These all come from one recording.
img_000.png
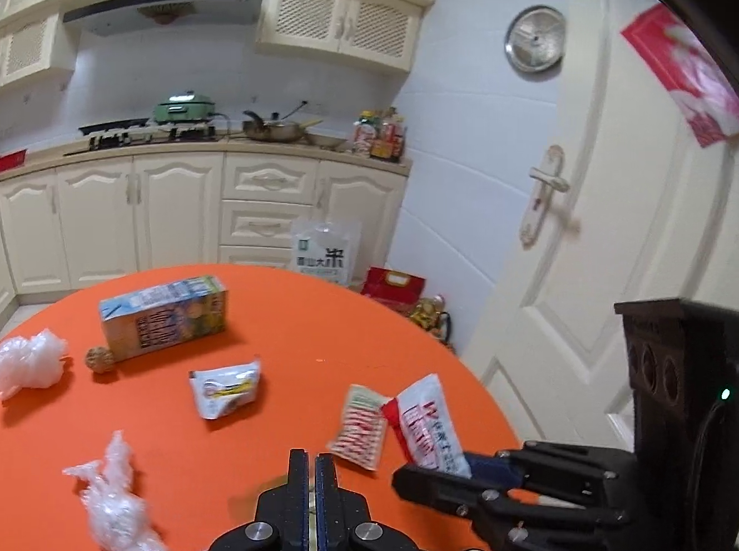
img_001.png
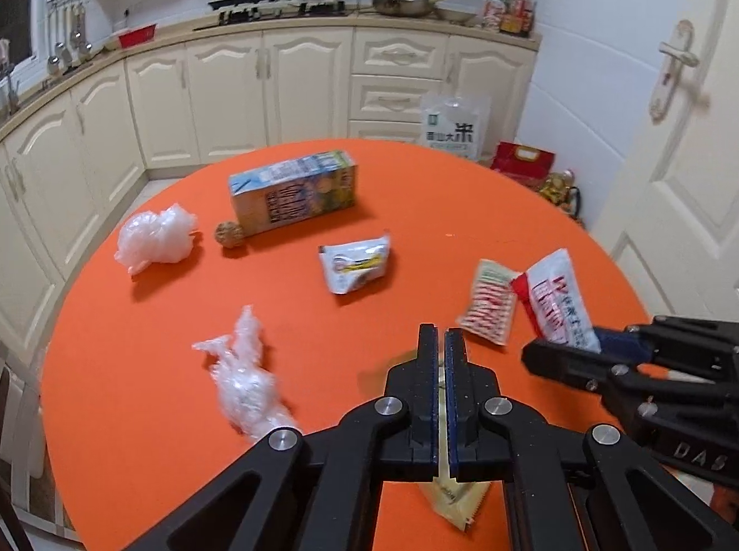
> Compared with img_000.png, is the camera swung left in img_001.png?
yes
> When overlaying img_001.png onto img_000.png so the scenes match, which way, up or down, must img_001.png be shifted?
down
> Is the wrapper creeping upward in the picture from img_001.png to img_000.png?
no
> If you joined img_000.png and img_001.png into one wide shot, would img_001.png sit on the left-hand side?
yes
